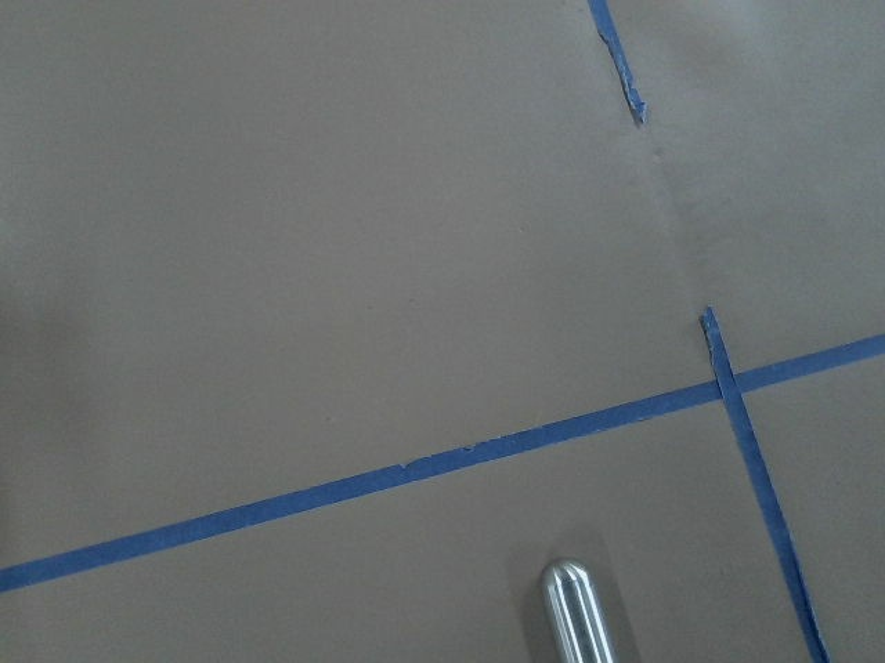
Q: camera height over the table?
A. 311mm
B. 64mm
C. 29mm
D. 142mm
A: A
